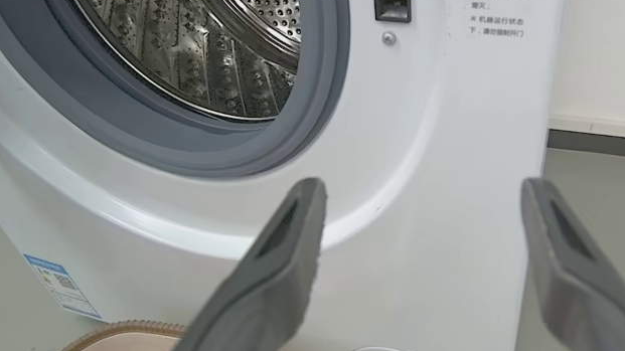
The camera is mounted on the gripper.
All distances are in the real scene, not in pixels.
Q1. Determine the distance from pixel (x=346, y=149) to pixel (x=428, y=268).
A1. 0.117 m

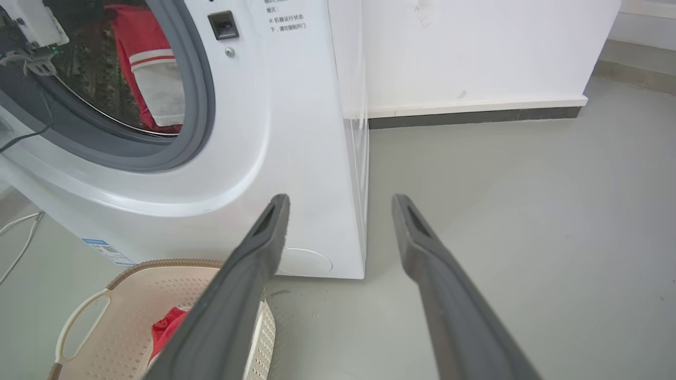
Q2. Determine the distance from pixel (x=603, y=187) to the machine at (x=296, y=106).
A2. 0.794 m

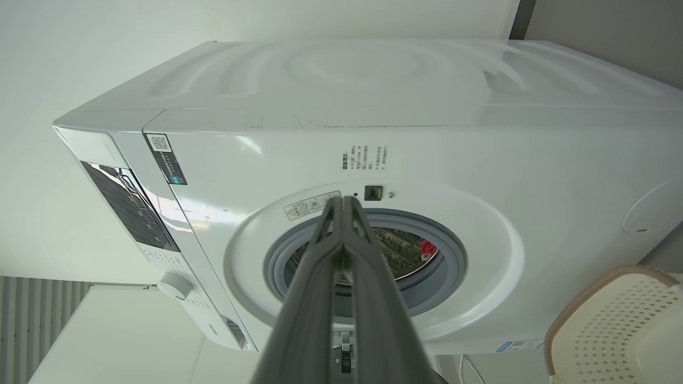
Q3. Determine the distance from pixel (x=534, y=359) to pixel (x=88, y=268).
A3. 1.998 m

